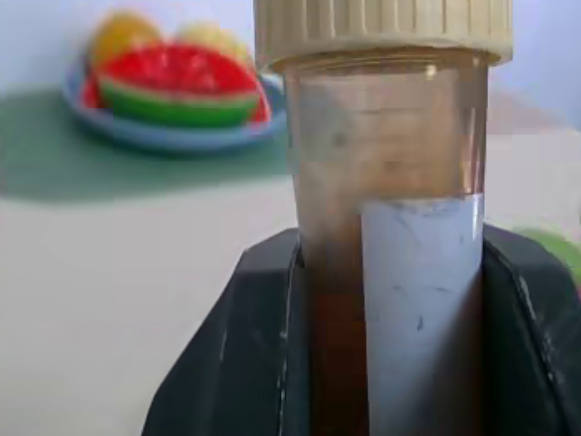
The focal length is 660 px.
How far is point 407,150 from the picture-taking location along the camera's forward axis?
7.6cm

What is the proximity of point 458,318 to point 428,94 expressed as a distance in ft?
0.088

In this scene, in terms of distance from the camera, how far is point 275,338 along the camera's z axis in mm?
70

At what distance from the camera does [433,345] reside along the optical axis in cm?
7.7

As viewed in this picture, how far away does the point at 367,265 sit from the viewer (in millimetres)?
78

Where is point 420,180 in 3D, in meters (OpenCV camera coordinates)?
(0.015, -0.004, 0.077)

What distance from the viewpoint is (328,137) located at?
80 mm

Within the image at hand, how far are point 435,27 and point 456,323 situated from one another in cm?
3.5

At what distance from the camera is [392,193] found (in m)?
0.077

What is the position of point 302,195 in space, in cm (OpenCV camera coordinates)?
(0.2, -0.3, 8.6)

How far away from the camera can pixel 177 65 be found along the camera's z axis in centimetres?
56.2

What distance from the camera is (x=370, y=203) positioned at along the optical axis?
77 millimetres

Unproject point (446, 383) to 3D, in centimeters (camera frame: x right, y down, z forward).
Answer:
(1.9, 2.0, 7.8)

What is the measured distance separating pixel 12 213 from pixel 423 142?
1.378 feet

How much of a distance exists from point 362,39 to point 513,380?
41 mm

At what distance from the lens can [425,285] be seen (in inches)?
3.00

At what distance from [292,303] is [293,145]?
0.022m
